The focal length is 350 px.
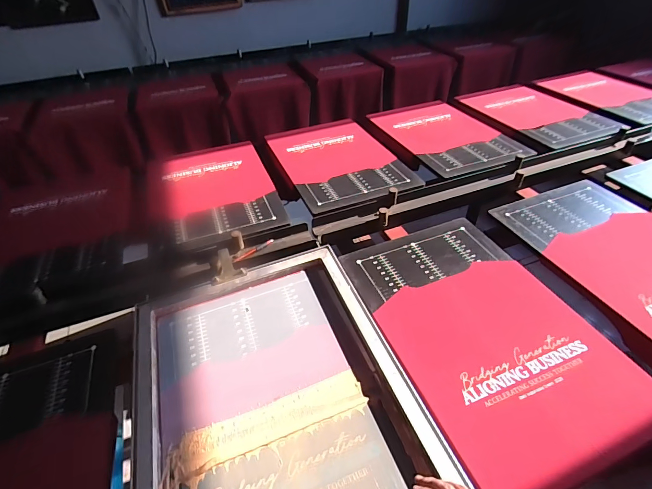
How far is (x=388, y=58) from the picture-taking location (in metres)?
1.987

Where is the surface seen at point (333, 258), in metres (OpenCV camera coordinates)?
(0.017, 0.035, 0.846)

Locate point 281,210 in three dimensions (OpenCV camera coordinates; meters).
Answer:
(-0.133, -0.102, 1.045)

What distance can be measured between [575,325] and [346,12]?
83.52 inches

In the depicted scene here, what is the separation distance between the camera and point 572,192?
1.013 m

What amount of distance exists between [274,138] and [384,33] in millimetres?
1404

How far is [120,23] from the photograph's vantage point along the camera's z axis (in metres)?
1.857

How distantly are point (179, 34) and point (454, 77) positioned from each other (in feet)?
5.187

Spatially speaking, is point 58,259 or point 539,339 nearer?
point 539,339

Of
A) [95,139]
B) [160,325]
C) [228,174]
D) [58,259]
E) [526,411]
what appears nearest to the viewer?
[526,411]

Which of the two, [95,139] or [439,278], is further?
[95,139]

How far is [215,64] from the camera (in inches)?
81.43

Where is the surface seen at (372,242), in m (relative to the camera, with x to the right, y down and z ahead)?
(0.143, -0.007, 1.084)

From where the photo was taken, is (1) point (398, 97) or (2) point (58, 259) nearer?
(2) point (58, 259)

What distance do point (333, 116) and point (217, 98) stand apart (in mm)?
613

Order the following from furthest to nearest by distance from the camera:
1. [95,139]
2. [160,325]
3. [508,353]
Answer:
[95,139]
[160,325]
[508,353]

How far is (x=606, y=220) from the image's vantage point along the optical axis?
958 millimetres

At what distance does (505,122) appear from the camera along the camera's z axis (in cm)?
142.0

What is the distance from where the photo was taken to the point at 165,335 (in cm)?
74.5

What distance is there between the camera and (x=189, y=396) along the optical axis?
25.50 inches

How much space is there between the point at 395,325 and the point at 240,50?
80.22 inches

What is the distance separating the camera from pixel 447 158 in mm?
1222

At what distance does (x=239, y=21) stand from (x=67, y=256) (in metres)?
1.741
